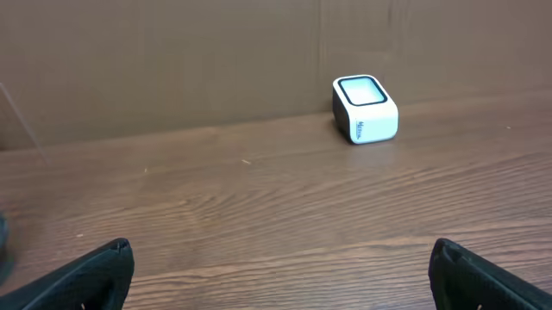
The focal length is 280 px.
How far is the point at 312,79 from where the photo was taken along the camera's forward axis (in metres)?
0.61

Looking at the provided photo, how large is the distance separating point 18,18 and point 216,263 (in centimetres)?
59.4

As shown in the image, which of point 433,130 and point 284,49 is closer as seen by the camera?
point 433,130

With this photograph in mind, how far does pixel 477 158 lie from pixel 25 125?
89.2 cm

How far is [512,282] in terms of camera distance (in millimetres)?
64

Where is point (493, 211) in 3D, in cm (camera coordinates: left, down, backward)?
(-25.9, 6.7, -33.2)

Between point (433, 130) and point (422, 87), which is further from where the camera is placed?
point (422, 87)

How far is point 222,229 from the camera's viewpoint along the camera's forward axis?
0.34m

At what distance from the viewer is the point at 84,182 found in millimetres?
459

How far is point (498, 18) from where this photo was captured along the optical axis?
57.8cm

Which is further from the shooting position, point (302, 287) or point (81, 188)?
point (81, 188)

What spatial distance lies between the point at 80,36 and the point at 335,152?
534 mm

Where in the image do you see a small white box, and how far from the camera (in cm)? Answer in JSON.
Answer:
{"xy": [365, 108], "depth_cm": 47.9}

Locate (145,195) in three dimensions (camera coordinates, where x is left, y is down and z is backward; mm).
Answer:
(195, 59, -413)

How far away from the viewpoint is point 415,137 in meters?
0.50

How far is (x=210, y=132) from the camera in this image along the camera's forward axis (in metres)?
0.59

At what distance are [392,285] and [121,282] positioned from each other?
250 millimetres

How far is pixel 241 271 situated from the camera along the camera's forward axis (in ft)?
0.94

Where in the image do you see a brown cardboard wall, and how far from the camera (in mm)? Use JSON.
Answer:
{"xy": [172, 59], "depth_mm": 568}
